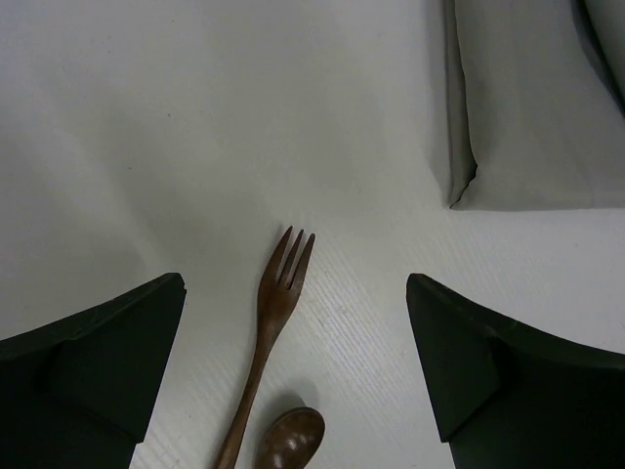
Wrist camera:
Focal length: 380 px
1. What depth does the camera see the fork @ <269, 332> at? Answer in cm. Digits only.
21.3
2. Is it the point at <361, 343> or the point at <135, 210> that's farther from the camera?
point at <361, 343>
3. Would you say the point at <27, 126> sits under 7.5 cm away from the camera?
No.
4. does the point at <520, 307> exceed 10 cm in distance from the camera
Yes.
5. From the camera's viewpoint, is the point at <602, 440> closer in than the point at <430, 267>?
Yes.
